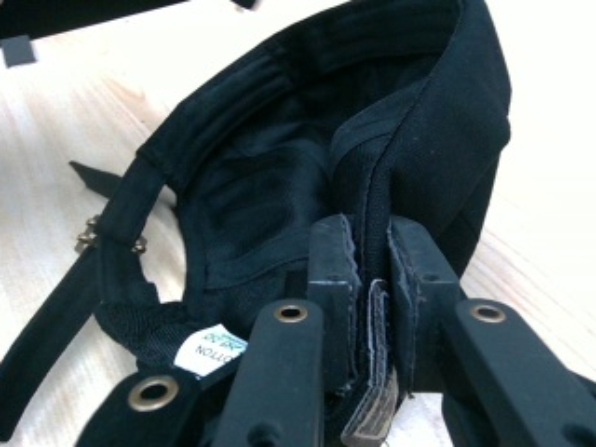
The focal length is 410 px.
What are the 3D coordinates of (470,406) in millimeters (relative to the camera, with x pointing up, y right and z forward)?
(-28, 26, 60)

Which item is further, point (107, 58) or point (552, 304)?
point (107, 58)

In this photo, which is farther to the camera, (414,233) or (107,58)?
(107,58)

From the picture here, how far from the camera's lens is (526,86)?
28.6 cm

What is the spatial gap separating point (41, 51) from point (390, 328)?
379 millimetres

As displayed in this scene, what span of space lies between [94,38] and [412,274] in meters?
0.378

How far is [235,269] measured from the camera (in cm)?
18.5

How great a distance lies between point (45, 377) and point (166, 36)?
0.290 meters

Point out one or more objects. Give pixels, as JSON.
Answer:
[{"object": "white label", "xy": [207, 356]}]

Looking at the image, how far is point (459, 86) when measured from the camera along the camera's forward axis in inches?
4.49

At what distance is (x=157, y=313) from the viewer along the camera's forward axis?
0.581ft

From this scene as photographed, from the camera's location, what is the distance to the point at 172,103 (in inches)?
11.21

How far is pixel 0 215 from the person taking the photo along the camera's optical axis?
0.224 meters

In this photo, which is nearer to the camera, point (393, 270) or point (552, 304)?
point (393, 270)

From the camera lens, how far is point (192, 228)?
20.7cm

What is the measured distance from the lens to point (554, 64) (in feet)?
1.002

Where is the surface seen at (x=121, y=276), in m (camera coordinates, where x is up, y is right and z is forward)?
(-0.024, -0.079, 0.190)

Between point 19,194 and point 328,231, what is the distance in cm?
20.9
